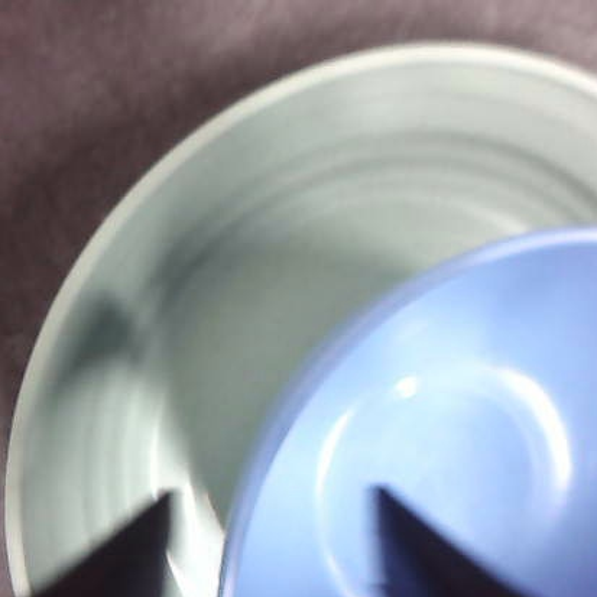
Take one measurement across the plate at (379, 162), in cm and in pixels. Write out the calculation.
Actual span ≈ 17.6 cm
Edges: (12, 575), (595, 78)
Span in the image = √((595 − 12)² + (575 − 78)²) = 766 px
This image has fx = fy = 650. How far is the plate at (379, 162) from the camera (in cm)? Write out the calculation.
Depth = focal length × actual span ÷ span in the image = 650 × 17.6 ÷ 766 = 14.9 cm
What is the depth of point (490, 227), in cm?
17.4
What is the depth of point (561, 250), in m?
0.135
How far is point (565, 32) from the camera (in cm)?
17.4
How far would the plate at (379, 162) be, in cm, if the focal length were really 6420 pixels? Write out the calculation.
Depth = focal length × actual span ÷ span in the image = 6420 × 17.6 ÷ 766 = 147.5 cm
